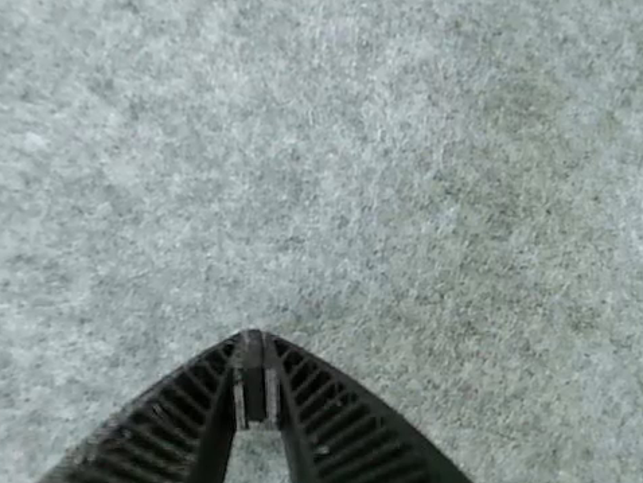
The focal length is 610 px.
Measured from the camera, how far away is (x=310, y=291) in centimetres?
13.9

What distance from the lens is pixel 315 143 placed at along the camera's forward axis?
0.141 m

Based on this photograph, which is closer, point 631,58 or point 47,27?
point 47,27

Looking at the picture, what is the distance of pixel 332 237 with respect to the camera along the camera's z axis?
0.141 metres

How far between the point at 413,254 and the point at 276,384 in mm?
50

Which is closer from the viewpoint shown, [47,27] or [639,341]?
[47,27]

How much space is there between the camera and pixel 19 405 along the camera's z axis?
0.411 feet

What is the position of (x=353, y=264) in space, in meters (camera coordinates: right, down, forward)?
(0.007, 0.005, 0.142)

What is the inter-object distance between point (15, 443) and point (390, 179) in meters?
0.100

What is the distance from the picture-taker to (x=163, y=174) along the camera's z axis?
134 millimetres

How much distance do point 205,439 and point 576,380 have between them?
3.92 inches

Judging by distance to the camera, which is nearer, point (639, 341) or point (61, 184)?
point (61, 184)

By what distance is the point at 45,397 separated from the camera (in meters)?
0.126

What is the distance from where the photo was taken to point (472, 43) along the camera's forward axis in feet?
0.499

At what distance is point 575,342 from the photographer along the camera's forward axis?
155 mm

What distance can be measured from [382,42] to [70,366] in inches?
4.01

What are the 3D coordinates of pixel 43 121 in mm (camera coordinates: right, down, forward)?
(-60, -26, 130)

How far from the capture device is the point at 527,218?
15.3 centimetres

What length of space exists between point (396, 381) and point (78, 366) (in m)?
0.071

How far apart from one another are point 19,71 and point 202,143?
4.2 cm

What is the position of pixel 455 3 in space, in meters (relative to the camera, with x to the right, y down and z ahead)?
(0.032, -0.058, 0.151)
